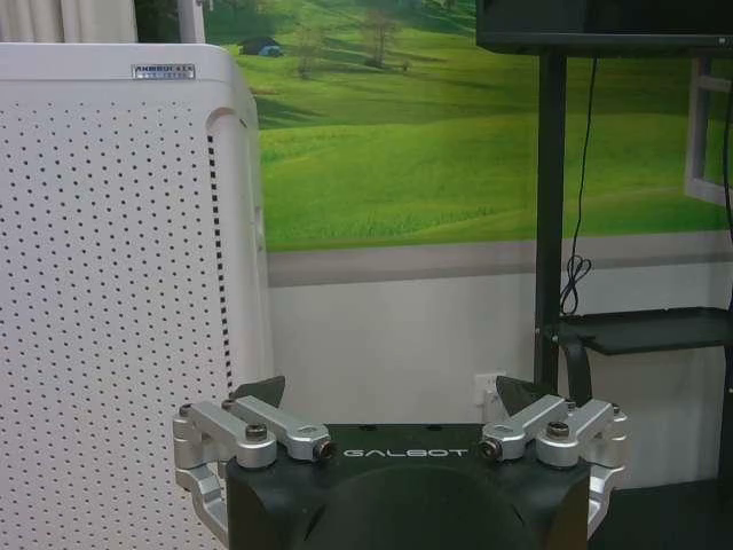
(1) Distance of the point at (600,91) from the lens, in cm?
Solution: about 109.6 centimeters
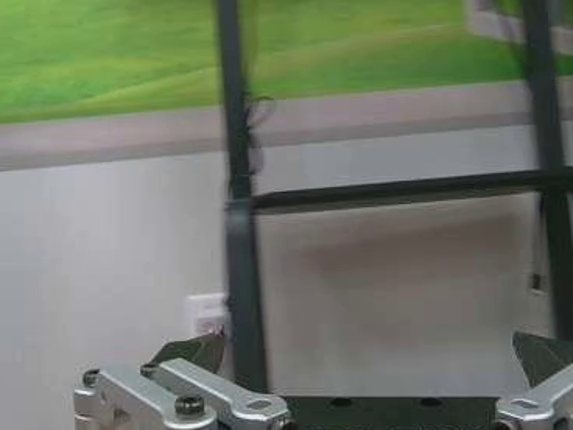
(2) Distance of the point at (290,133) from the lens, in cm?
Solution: about 112.4 centimeters
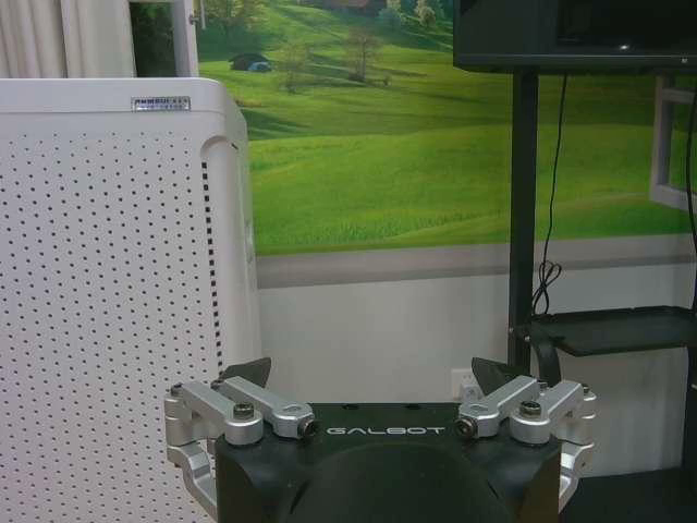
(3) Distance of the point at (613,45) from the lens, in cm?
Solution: about 84.3 centimeters
